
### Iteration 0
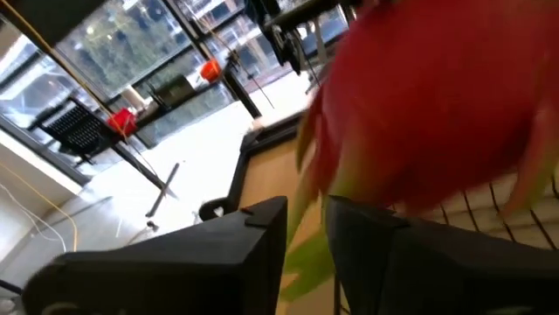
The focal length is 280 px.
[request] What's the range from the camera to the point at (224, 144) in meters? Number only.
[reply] 2.84

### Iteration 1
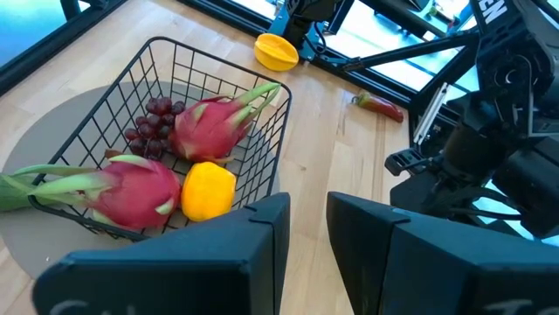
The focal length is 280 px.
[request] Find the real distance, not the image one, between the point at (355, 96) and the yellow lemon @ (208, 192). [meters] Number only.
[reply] 0.51
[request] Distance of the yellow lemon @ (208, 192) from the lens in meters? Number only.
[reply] 0.36
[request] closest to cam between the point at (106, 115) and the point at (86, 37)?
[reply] point at (106, 115)
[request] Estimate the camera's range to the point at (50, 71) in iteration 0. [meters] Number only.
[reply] 3.22
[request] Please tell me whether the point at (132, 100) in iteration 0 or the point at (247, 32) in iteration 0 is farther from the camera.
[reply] point at (247, 32) in iteration 0

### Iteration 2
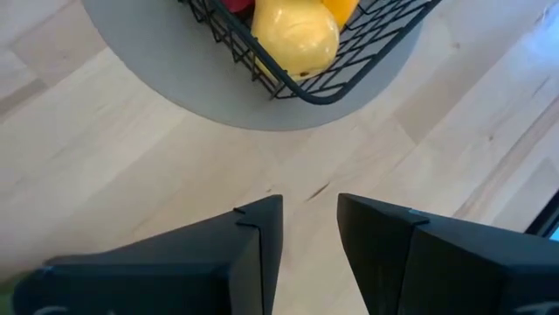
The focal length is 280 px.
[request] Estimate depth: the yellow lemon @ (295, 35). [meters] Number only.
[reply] 0.18
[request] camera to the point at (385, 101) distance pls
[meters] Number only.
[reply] 0.32
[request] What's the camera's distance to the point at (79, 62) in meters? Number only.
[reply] 0.23
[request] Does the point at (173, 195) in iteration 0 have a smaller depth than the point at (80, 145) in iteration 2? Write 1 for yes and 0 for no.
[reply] 0
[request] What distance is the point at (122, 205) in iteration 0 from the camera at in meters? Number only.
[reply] 2.95
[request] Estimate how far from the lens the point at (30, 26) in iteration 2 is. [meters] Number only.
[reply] 0.23
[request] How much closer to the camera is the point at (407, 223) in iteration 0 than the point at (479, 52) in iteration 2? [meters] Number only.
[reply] 0.30
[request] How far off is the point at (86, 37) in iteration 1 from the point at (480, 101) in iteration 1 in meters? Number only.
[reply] 0.65
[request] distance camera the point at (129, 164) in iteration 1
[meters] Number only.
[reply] 0.31
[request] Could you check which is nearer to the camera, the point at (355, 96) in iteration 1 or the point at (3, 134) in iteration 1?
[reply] point at (3, 134) in iteration 1
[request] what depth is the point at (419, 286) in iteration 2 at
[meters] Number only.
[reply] 0.06
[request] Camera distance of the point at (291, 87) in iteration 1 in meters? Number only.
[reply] 0.67
